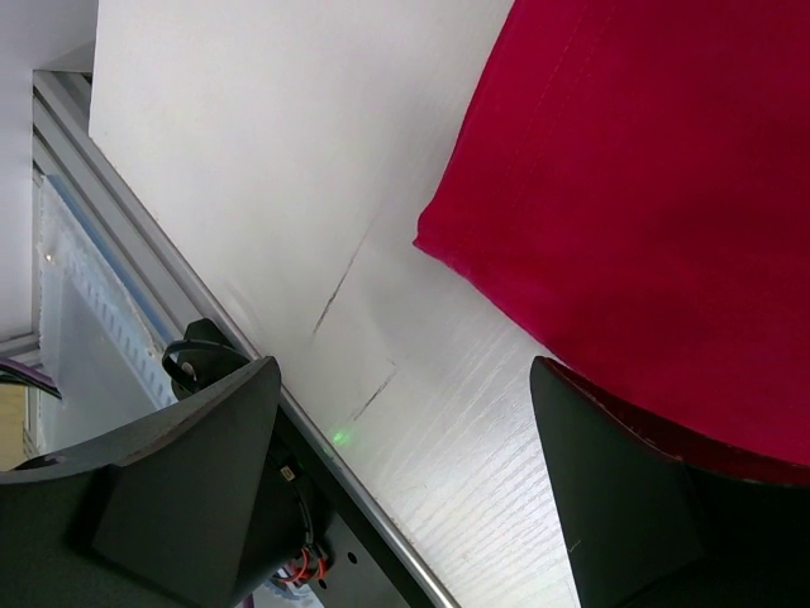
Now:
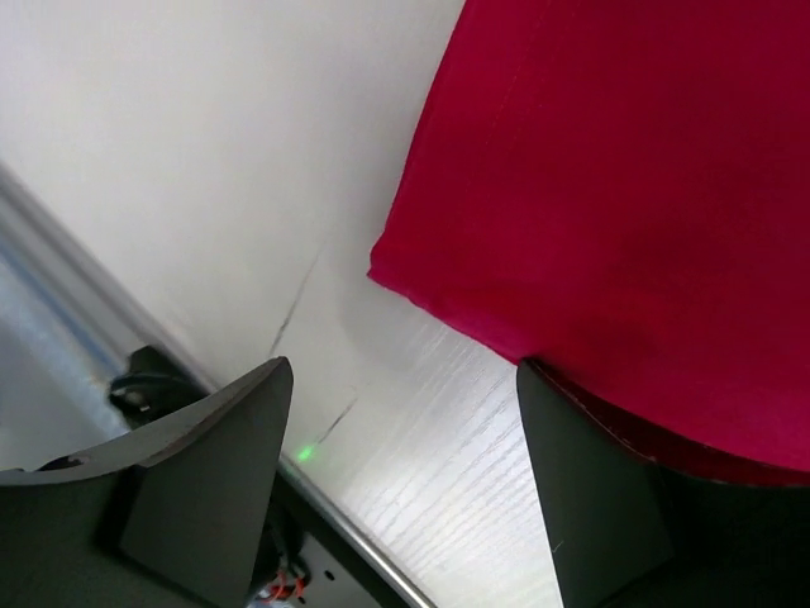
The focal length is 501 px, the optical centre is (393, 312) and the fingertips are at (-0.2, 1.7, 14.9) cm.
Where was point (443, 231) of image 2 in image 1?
[485, 204]
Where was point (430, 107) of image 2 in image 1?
[476, 102]
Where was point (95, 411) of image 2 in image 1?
[150, 382]
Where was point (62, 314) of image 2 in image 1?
[133, 290]
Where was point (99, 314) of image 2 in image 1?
[164, 288]
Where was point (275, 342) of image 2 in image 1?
[322, 314]
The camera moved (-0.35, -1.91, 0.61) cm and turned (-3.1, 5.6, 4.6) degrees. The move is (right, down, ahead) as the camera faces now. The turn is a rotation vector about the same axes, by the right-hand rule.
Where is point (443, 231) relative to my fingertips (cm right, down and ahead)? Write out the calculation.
Match in image 1: (485, 204)
Lens distortion: small
Without the rotation = (485, 204) rotated by (3.1, -5.6, -4.6) degrees = (426, 172)
Disparity in y = 172 - 231 = -59 px
Pixels from centre = 172 - 312 = -140 px
Depth = (focal length × move down - pixels from centre × move ahead) / disparity = (501 × (-1.91) - (-140) × 0.61) / (-59) = (-956.91 - (-85.4)) / (-59) = -871.51 / (-59) = 14.8 cm
Right of the camera = (x - centre x) × depth / focal length = (443 - 393) × 14.8 / 501 = 1.5 cm
Down from the camera = (y - centre y) × depth / focal length = (231 - 312) × 14.8 / 501 = -2.4 cm
From the fingertips = (right, down, depth) - fingertips = (1.5, -2.4, 14.8) - (-0.2, 1.7, 14.9) = (1.7, -4.1, -0.1) cm
Between the fingers? no
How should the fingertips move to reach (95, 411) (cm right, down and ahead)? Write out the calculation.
Match in image 1: (150, 382)
Lens distortion: small
Without the rotation = (150, 382) rotated by (3.1, -5.6, -4.6) degrees = (94, 380)
Disparity in y = 380 - 411 = -31 px
Pixels from centre = 380 - 312 = 68 px
Depth = (focal length × move down - pixels from centre × move ahead) / disparity = (501 × (-1.91) - 68 × 0.61) / (-31) = (-956.91 - 41.48) / (-31) = -998.39 / (-31) = 32.2 cm
Right of the camera ≈ -19.0 cm
Down from the camera ≈ 6.3 cm
From the fingertips = (right, down, depth) - fingertips = (-19.0, 6.3, 32.2) - (-0.2, 1.7, 14.9) = (-18.8, 4.6, 17.3) cm
Between the fingers? no
